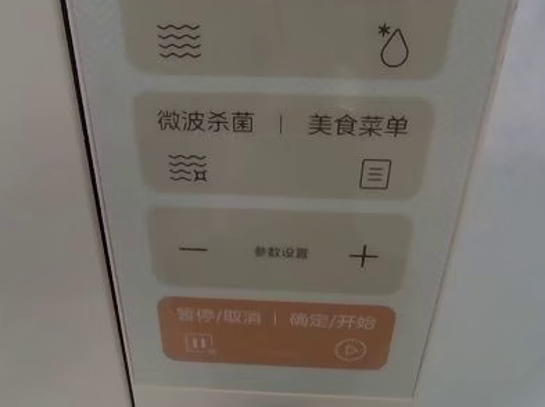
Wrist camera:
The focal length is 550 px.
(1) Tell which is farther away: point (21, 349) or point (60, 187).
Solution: point (21, 349)
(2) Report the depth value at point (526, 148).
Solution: roughly 0.477 metres
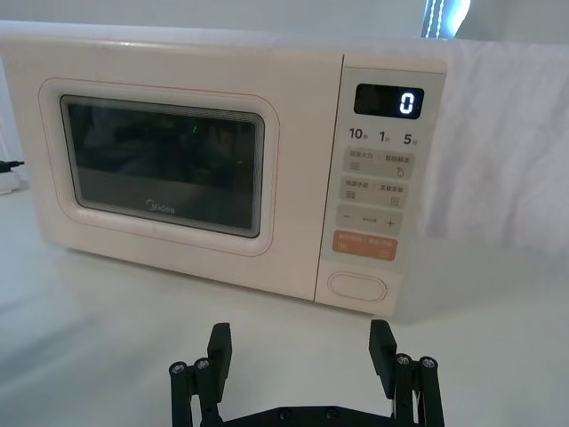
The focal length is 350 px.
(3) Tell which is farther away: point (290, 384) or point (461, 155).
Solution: point (461, 155)
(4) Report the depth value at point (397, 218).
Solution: roughly 0.314 metres
